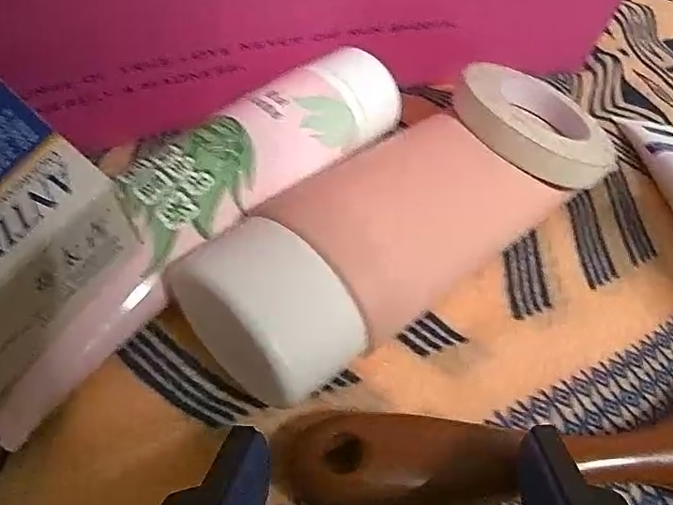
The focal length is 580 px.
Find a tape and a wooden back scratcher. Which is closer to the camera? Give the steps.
Tape: pixel (560, 145), depth ≈ 16.9 cm
Wooden back scratcher: pixel (378, 471), depth ≈ 11.4 cm
Depths: 11.4 < 16.9
Answer: wooden back scratcher
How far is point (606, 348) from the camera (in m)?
0.17
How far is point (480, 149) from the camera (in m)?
0.17
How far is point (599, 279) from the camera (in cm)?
18.1
